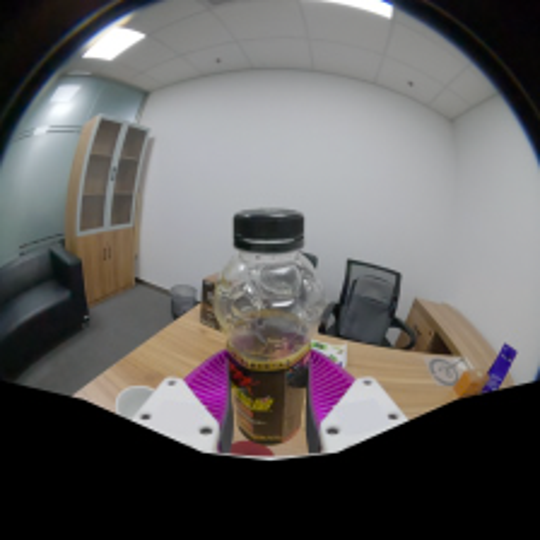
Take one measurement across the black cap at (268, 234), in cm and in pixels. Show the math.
Actual size ≈ 1.8 cm
Edge pixels: (268, 210), (268, 251)
Apparent size = 251 − 210 = 41 px
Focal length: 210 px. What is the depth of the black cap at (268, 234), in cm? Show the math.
Depth = focal length × actual size / apparent size = 210 × 1.8 / 41 = 9.2 cm
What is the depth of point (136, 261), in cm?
217.4
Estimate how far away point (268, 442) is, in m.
0.122
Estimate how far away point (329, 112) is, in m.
1.357
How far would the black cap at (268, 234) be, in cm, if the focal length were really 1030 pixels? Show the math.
Depth = focal length × actual size / apparent size = 1030 × 1.8 / 41 = 45.2 cm
